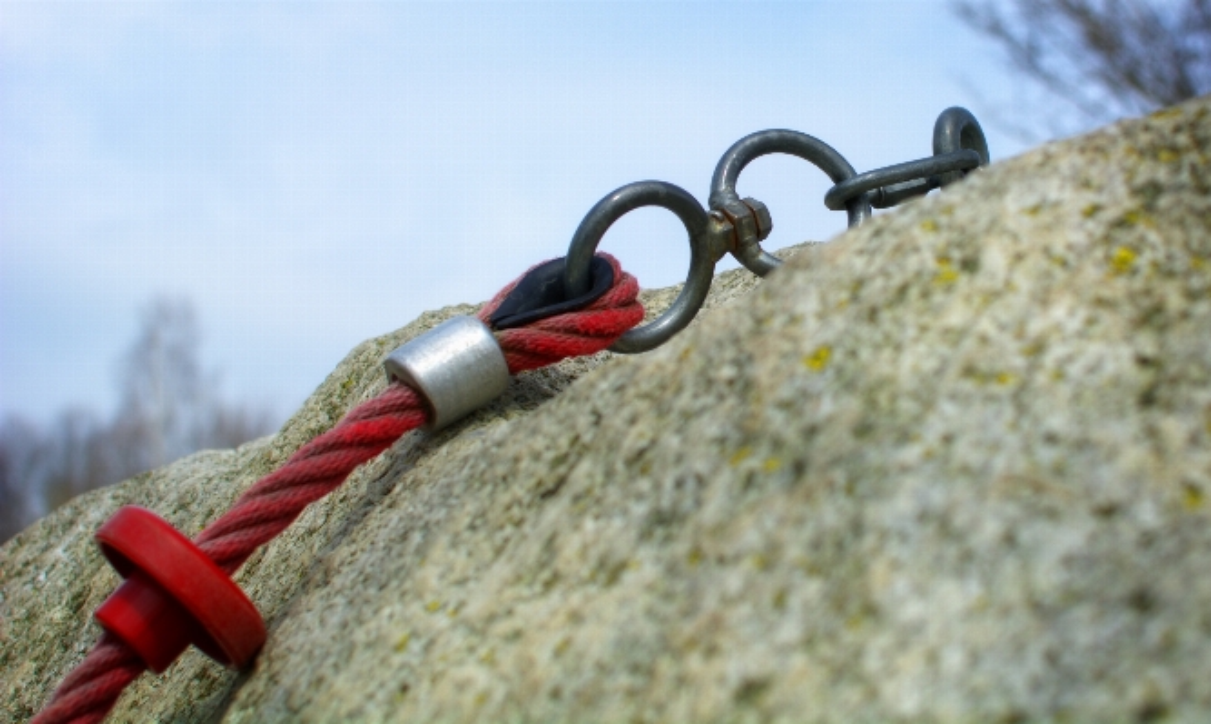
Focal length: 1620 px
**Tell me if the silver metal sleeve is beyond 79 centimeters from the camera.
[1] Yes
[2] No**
2

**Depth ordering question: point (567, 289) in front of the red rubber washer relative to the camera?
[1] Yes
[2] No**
2

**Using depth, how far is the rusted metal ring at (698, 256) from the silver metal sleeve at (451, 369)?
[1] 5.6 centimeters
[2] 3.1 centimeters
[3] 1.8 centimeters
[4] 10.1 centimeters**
4

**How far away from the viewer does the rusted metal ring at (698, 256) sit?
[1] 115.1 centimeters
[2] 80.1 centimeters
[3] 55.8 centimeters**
3

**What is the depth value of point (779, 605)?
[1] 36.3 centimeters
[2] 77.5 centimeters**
1

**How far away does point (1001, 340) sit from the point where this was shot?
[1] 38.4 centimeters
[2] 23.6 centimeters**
1

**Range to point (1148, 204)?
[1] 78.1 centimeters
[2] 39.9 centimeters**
2

